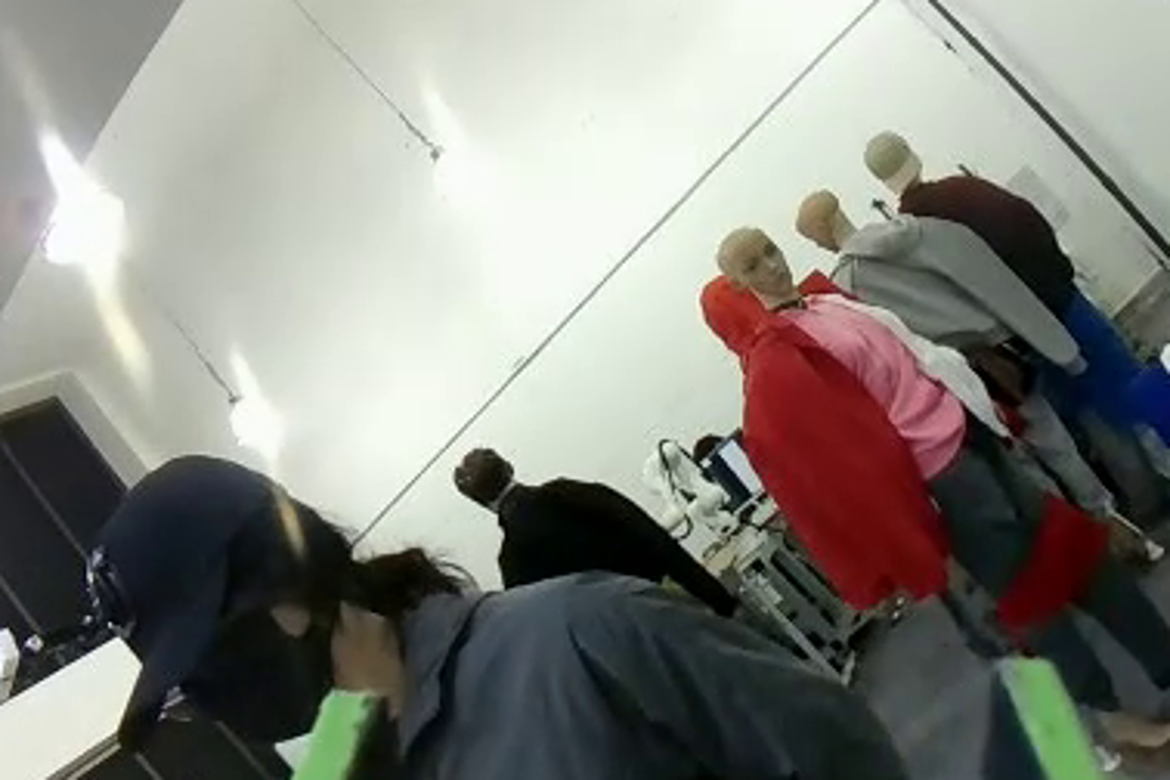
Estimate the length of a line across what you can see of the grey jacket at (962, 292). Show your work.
Actual size ≈ 80.3 cm
Edge pixels: (859, 231), (1077, 360)
Size in pixels = √((1077 − 859)² + (360 − 231)²) = 253 px
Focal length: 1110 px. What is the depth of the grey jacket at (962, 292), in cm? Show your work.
Depth = focal length × actual size / size in pixels = 1110 × 80.3 / 253 = 352.3 cm
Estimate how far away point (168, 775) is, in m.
6.343
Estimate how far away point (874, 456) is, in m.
2.484
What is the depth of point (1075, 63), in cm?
337.4
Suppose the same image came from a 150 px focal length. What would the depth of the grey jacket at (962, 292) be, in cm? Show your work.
Depth = focal length × actual size / size in pixels = 150 × 80.3 / 253 = 47.6 cm
